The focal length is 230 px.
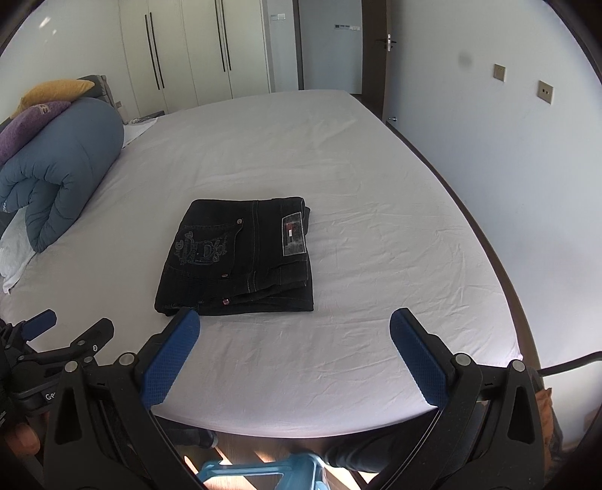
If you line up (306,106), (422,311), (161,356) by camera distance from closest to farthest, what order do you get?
(161,356)
(422,311)
(306,106)

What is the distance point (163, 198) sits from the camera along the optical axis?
0.57 meters

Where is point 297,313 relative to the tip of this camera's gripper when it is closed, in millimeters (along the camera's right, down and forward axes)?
(3, 65, 199)

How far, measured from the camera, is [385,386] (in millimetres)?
238

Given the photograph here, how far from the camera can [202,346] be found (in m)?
0.30

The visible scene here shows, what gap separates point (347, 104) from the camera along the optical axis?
102.4 centimetres

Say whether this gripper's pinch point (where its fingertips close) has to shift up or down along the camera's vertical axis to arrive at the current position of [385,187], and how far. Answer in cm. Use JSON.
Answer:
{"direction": "up", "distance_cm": 16.5}

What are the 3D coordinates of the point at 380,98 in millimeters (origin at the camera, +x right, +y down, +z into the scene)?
(880, -1468, 1926)

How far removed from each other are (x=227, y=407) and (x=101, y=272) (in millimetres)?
433

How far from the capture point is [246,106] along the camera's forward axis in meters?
1.15

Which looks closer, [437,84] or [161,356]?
[161,356]

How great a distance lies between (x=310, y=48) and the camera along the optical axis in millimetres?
2541

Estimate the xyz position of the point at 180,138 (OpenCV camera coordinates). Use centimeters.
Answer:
(-52.7, -48.1, 91.0)

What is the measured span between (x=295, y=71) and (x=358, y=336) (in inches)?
116.79

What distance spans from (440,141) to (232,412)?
185.1cm

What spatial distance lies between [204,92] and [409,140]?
7.022ft

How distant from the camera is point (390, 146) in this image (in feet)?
2.15

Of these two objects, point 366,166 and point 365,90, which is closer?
point 366,166

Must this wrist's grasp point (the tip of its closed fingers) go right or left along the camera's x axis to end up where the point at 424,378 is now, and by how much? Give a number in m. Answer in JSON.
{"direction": "right", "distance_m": 0.050}

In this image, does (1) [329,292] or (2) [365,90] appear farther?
(2) [365,90]

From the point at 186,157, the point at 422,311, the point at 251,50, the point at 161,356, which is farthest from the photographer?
the point at 251,50

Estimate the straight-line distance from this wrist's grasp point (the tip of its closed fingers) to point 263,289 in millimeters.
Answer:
204

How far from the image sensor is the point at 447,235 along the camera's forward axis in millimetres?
384

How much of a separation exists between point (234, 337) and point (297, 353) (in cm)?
9.3

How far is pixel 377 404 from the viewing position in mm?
226

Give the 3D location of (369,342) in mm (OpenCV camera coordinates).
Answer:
(100, 133, 282)

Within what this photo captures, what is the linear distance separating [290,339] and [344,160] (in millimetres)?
495
